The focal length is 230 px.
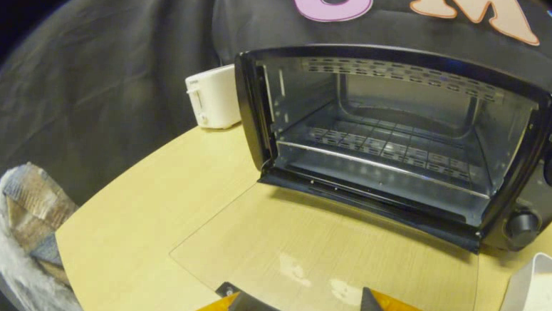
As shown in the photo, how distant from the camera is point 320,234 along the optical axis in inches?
8.97

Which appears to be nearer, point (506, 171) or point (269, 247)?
point (506, 171)

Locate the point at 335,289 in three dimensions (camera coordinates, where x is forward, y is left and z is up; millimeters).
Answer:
(168, -50, -134)

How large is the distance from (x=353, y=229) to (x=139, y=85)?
761 mm

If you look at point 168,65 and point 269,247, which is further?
point 168,65

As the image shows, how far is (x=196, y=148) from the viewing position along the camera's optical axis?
477 millimetres

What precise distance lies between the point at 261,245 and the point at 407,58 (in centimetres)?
24.2

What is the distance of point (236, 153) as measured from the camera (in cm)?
41.6

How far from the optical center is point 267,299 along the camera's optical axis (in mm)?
173

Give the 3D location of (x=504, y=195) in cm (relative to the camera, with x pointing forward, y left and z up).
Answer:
(12.2, -18.9, -2.4)

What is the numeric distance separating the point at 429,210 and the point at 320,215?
12.1 cm

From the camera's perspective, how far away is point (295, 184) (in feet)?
0.864

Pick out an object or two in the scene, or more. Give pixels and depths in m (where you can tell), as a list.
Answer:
- wooden table [132, 238]: 0.283 m
- cloth-draped seat [25, 224]
- white dish [523, 279]
- white pop-up toaster [214, 97]: 0.494 m
- black toaster oven [409, 131]

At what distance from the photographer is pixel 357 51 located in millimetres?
158

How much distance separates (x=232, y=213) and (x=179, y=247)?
8.5cm

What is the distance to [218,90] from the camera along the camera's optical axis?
0.487 metres

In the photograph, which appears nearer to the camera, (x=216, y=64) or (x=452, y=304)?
(x=452, y=304)

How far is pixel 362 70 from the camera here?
0.608 feet
